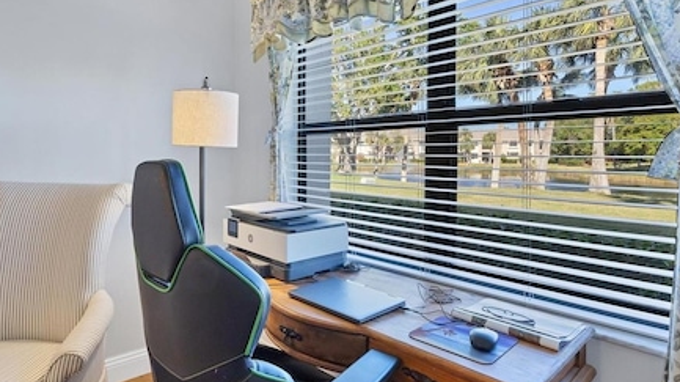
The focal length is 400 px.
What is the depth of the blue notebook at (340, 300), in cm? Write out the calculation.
Edge pixels: (289, 293), (405, 305)
True size ≈ 38.2 cm
Apparent size = √((405 − 289)² + (305 − 293)²) = 117 px
Depth = focal length × true size / apparent size = 400 × 38.2 / 117 = 130.6 cm
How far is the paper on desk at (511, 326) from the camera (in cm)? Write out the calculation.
Edge pixels: (453, 308), (573, 340)
True size ≈ 35.6 cm
Apparent size = √((573 − 453)² + (340 − 308)²) = 124 px
Depth = focal length × true size / apparent size = 400 × 35.6 / 124 = 114.8 cm
